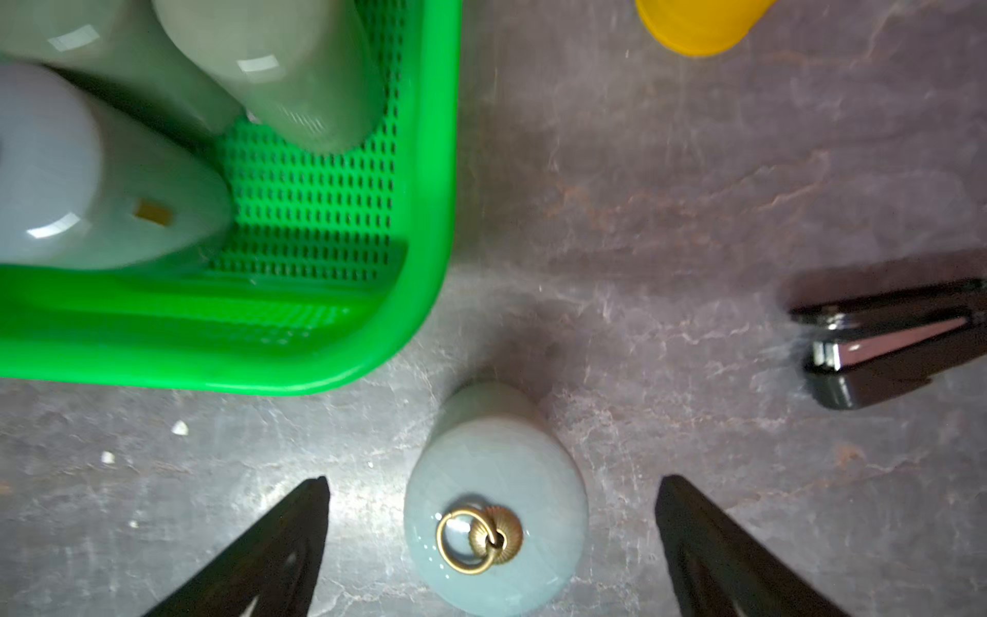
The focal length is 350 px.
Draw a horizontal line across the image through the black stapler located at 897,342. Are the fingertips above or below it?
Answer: below
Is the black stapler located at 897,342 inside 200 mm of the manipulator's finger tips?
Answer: no
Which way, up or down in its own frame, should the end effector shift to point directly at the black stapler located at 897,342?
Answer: down
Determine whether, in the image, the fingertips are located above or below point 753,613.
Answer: above
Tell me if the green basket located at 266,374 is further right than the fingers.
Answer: no
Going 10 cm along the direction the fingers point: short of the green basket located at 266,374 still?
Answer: no
